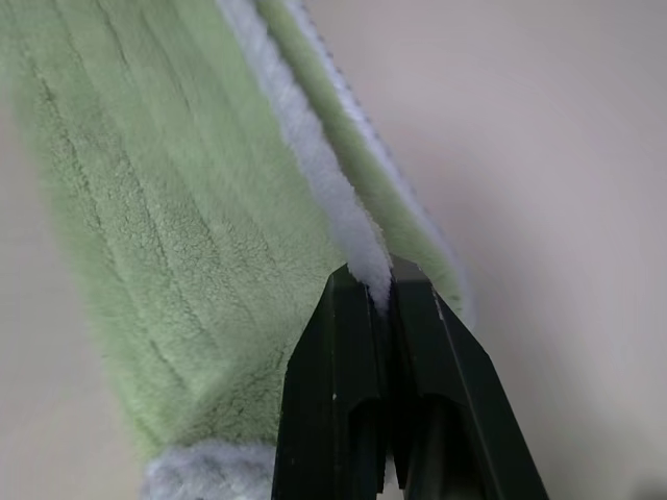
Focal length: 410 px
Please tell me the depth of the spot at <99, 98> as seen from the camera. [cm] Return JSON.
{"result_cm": 13.1}
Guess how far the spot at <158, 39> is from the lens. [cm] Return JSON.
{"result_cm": 13.8}
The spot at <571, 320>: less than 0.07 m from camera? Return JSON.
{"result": false}
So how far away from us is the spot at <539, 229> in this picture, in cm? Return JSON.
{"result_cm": 17.0}
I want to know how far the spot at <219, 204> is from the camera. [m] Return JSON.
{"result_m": 0.118}
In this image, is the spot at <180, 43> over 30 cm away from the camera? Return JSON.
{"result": false}
